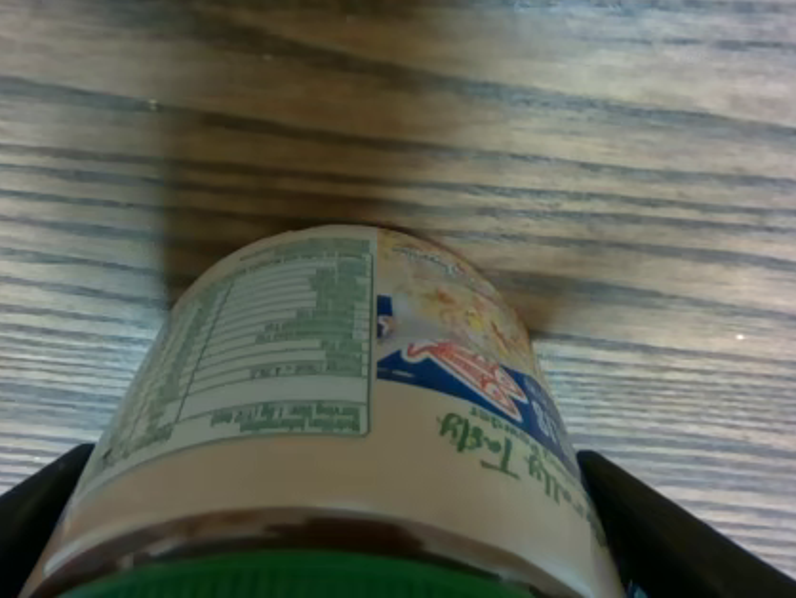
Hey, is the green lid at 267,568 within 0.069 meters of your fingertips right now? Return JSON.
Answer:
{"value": true}
